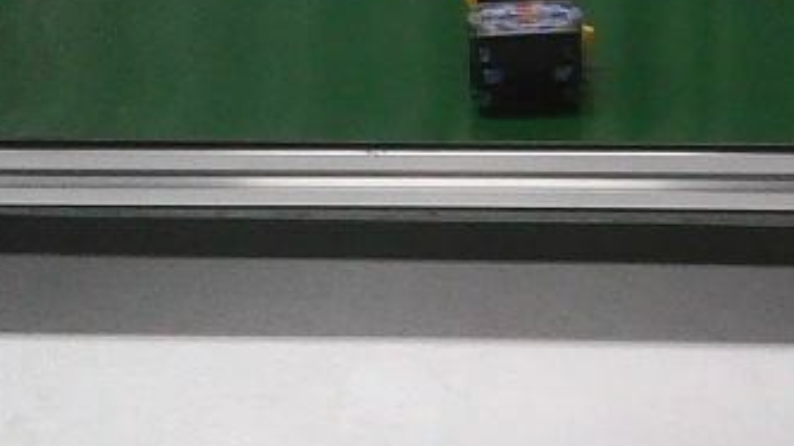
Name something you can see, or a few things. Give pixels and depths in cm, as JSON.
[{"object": "green conveyor belt", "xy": [182, 58], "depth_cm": 41.9}, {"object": "aluminium conveyor front rail", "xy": [182, 182], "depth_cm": 36.9}]
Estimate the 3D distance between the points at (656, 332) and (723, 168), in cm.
6.1
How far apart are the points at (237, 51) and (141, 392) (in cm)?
12.3
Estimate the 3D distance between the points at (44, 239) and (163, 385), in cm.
10.9
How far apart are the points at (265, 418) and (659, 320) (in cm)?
12.8
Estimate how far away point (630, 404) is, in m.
0.350
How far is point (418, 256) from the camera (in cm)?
42.2
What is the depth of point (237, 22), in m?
0.443
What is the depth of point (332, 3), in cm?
46.0
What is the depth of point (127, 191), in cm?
37.2
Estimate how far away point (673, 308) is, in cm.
39.2
